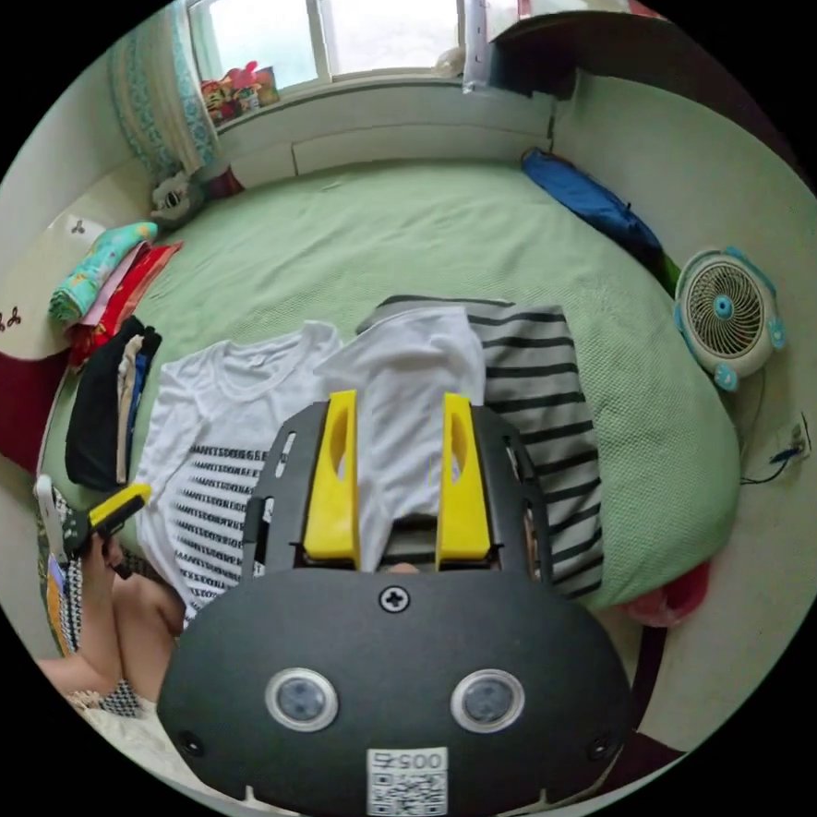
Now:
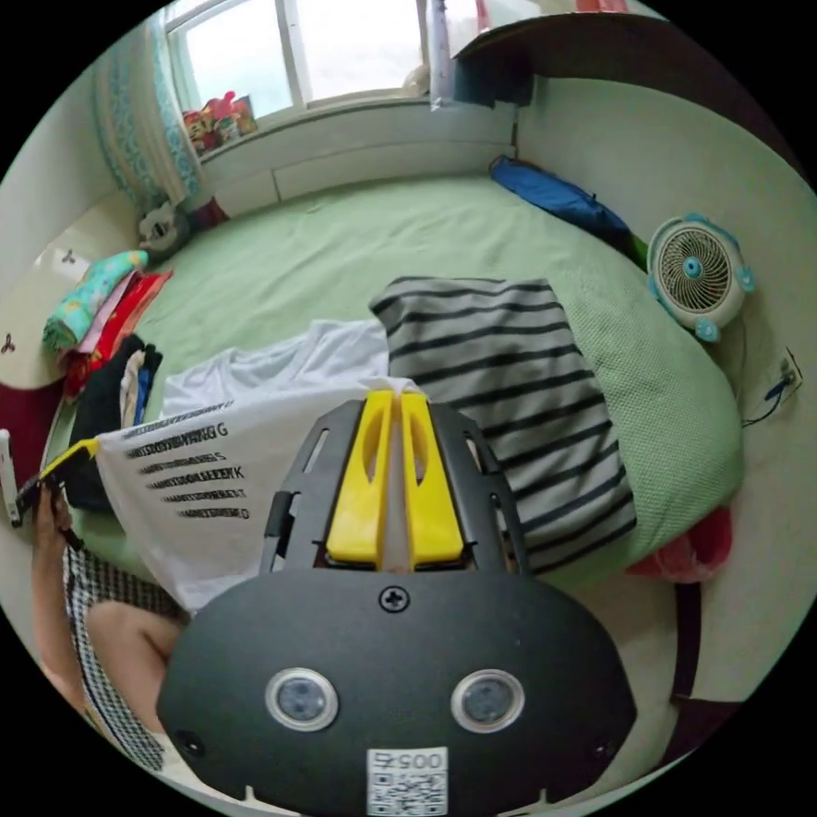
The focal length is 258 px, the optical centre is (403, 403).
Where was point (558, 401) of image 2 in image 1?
[546, 456]
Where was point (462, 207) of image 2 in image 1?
[486, 200]
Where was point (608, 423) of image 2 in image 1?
[596, 481]
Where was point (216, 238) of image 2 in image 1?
[228, 210]
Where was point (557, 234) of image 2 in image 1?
[584, 242]
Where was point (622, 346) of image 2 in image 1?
[633, 387]
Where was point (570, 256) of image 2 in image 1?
[593, 271]
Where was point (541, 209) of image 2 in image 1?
[570, 211]
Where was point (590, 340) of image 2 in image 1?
[598, 376]
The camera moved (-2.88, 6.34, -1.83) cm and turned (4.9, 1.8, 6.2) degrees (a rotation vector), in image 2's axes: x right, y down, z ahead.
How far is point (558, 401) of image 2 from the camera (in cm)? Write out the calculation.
Match in image 1: (546, 456)
Lens distortion: too large to triangulate
Depth ~ 26.3 cm
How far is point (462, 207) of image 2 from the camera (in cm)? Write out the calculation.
Match in image 1: (486, 200)
Lens distortion: too large to triangulate
Depth ~ 72.3 cm
